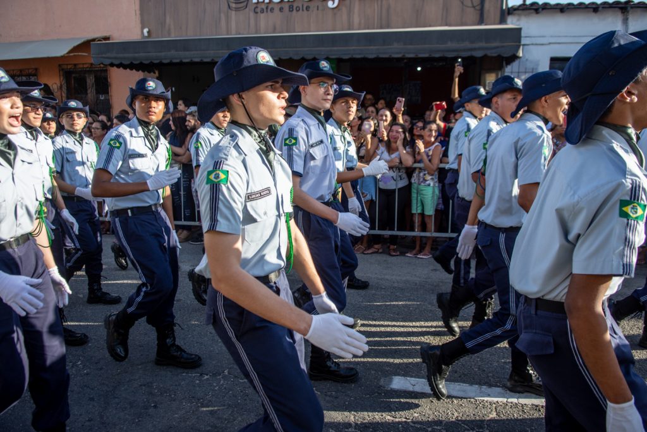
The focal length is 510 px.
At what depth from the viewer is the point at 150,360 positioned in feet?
13.8

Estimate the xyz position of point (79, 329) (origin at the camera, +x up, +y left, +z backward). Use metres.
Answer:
(-1.09, 2.33, -4.88)

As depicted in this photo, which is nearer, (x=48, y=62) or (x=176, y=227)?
(x=176, y=227)

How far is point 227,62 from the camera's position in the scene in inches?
93.1

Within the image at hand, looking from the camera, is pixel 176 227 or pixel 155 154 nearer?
pixel 155 154

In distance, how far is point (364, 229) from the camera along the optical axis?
3740 mm

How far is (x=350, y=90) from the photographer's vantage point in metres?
5.20

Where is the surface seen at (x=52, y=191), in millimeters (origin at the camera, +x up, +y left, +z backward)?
(218, 2396, -4508)

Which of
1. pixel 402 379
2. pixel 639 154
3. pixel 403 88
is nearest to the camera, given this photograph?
pixel 639 154

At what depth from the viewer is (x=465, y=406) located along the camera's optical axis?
343 centimetres

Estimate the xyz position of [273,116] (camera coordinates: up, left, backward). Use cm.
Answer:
(47, 24, -240)

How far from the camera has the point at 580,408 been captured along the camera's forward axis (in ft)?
6.29

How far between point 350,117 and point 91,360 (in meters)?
3.24

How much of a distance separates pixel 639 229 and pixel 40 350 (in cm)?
293

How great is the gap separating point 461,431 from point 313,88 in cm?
275

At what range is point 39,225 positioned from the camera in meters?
3.17

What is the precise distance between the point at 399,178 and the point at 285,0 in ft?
22.7

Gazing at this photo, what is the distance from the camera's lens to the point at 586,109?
6.07 ft

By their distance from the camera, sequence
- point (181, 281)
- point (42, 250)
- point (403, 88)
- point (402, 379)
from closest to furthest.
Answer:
point (42, 250) → point (402, 379) → point (181, 281) → point (403, 88)

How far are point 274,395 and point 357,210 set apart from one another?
130 inches

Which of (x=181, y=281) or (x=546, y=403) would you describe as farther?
(x=181, y=281)

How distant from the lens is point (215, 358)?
13.8 ft

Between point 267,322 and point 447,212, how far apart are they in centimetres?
604
